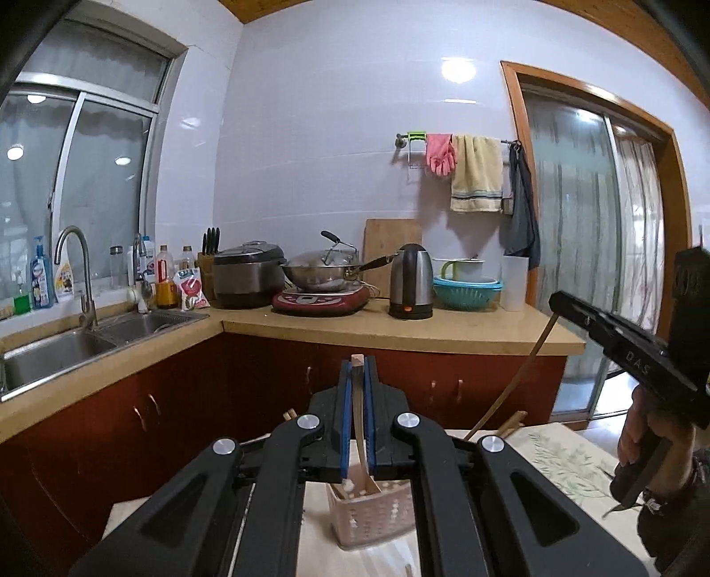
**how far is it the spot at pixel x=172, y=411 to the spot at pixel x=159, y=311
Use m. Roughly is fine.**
0.50 m

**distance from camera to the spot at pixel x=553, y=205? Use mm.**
1199 mm

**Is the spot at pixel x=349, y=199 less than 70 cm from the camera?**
no

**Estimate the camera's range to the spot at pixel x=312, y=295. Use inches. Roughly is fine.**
37 in

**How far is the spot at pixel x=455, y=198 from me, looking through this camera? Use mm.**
1059 mm

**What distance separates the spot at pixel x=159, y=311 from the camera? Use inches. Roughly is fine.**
36 in

